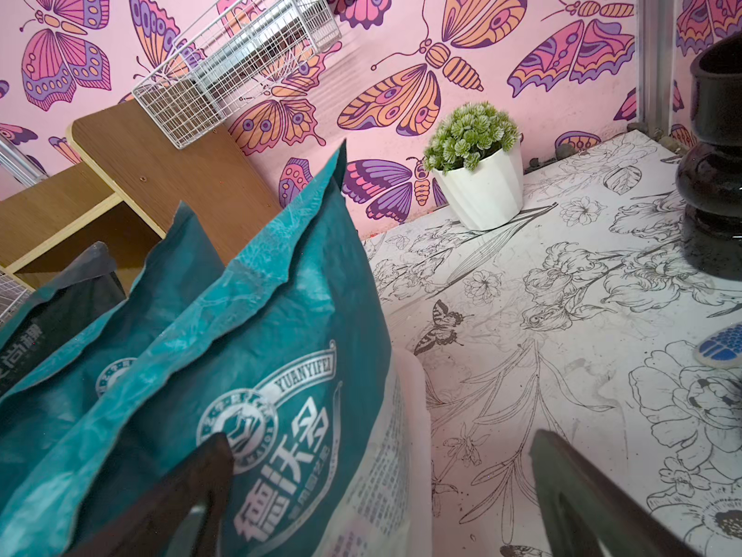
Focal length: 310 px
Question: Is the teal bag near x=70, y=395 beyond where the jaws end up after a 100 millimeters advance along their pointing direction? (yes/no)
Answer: No.

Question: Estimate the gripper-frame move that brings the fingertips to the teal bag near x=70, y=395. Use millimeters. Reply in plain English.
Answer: The hand-frame displacement from the fingertips to the teal bag near x=70, y=395 is 149 millimeters to the left, 26 millimeters down and 44 millimeters forward.

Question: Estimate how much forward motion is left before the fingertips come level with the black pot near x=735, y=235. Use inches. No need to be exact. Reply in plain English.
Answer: Along where the gripper points, the separation between its tips and the black pot near x=735, y=235 is 8 inches.

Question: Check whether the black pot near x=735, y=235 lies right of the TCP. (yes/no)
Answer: Yes.

